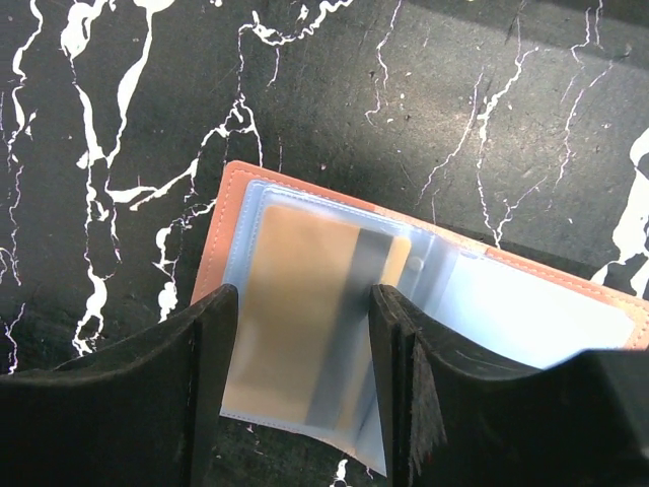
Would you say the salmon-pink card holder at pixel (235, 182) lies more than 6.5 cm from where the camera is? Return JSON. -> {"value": true}
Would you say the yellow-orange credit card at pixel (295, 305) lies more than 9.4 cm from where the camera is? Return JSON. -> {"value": true}
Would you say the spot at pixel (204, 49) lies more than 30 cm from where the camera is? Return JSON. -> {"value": false}
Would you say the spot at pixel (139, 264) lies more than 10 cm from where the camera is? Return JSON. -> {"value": true}
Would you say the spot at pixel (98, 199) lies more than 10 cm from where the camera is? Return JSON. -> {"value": true}
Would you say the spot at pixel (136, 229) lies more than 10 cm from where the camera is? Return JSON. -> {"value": true}
